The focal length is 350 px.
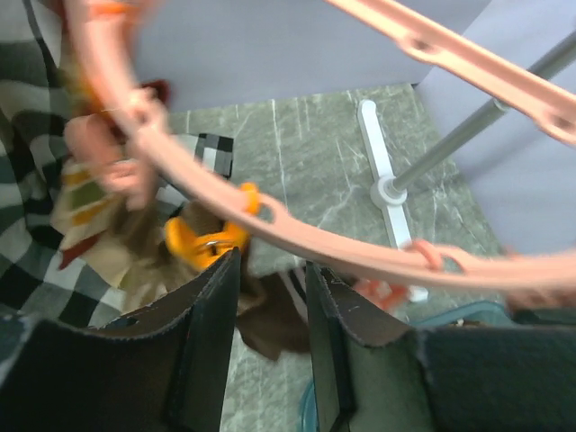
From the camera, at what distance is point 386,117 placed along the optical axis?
2.265ft

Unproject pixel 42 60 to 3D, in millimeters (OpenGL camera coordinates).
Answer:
(-195, 126, -279)

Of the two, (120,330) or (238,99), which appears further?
(238,99)

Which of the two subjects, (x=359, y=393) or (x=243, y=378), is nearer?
(x=359, y=393)

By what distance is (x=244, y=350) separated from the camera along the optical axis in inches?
17.95

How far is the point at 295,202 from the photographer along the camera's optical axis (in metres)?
0.560

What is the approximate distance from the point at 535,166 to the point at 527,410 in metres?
0.706

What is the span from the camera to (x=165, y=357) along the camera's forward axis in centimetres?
5.6

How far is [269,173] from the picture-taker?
1.856 ft

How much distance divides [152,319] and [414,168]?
50.9 cm

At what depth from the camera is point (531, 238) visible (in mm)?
634

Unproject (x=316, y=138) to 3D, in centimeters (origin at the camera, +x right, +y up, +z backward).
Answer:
(5.2, 14.1, -62.0)

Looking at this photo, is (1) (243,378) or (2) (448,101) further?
(2) (448,101)

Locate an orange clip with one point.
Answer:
(205, 240)

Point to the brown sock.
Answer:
(271, 319)

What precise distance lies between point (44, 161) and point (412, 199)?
551 mm

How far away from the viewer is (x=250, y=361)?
454mm

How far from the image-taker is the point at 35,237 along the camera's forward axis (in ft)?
1.330

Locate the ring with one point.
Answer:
(296, 229)

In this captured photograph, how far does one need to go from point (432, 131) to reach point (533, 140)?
0.590ft
